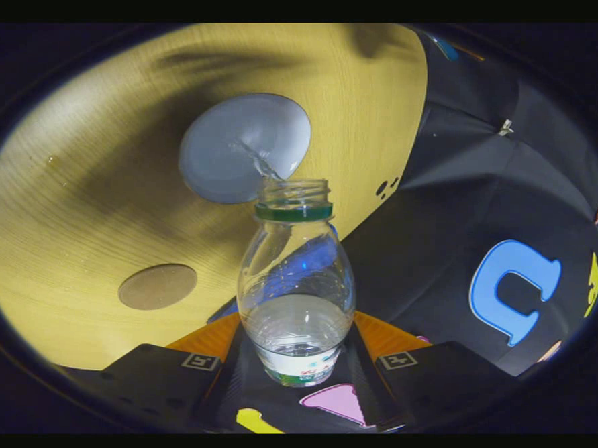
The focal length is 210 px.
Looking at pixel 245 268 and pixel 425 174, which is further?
pixel 425 174

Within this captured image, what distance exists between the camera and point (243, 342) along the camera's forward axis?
0.093 meters

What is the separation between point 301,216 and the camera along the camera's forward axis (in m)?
0.086

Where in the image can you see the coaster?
[157,286]

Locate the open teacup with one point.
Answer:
(243, 148)

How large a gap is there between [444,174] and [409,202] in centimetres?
17.9

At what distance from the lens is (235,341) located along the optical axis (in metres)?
0.089

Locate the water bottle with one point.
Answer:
(295, 282)

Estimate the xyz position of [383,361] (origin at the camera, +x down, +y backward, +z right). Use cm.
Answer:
(6.7, -6.2, 3.8)

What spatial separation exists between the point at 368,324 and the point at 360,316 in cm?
1.3

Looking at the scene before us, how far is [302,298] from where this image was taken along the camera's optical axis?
0.088m

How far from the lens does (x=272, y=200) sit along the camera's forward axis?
0.089m

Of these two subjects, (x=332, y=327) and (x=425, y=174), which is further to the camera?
(x=425, y=174)

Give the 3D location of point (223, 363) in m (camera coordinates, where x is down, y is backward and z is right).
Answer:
(0.070, -0.065, -0.035)

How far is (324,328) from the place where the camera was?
0.294 ft

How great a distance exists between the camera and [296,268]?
0.089m

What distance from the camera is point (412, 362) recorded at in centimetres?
5.5

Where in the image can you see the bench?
(67,188)

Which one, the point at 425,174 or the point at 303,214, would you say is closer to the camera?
the point at 303,214

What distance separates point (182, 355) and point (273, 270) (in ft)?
0.221

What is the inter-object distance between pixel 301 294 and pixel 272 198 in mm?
51
